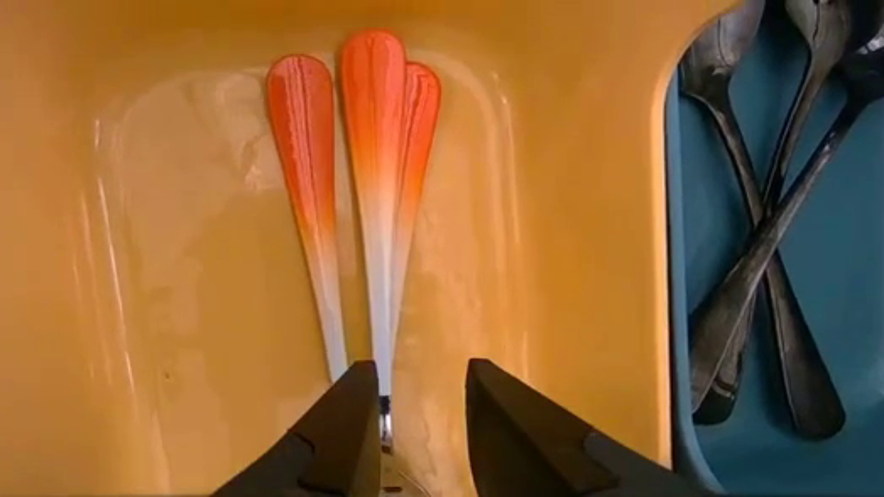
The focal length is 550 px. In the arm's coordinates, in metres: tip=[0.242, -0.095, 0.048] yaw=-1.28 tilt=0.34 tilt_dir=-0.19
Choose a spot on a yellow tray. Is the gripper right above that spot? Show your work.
Yellow tray: at (159, 345)
Going straight down, the gripper lands at: (376, 362)
Offset right in the image ≈ -0.057 m
Offset up in the image ≈ 0.004 m
Image right, in the arm's axes = (cos(yaw), sin(yaw)) = (cos(-1.28), sin(-1.28)) = (0.287, -0.958)
Image up, in the arm's axes = (-sin(yaw), cos(yaw)) = (0.958, 0.287)
Move = offset right · image right + offset up · image up = -0.057 · (0.287, -0.958) + 0.004 · (0.958, 0.287) = (-0.013, 0.056) m
Target = tip + move = (0.242, -0.095) + (-0.013, 0.056) = (0.229, -0.039) m
Distance to move = √((-0.013)² + 0.056²) = 0.057 m
Lined up (within 0.02 m)? 0.057 ≥ 0.02, so no
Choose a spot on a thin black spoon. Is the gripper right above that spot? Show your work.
Thin black spoon: at (874, 66)
Going straight down, the gripper lands at: (376, 362)
Offset right in the image ≈ 0.148 m
Offset up in the image ≈ 0.086 m
Image right, in the arm's axes = (cos(yaw), sin(yaw)) = (cos(-1.28), sin(-1.28)) = (0.287, -0.958)
Image up, in the arm's axes = (-sin(yaw), cos(yaw)) = (0.958, 0.287)
Move = offset right · image right + offset up · image up = 0.148 · (0.287, -0.958) + 0.086 · (0.958, 0.287) = (0.125, -0.117) m
Target = tip + move = (0.242, -0.095) + (0.125, -0.117) = (0.367, -0.212) m
Distance to move = √(0.125² + (-0.117)²) = 0.171 m
Lined up (within 0.02 m)? 0.171 ≥ 0.02, so no
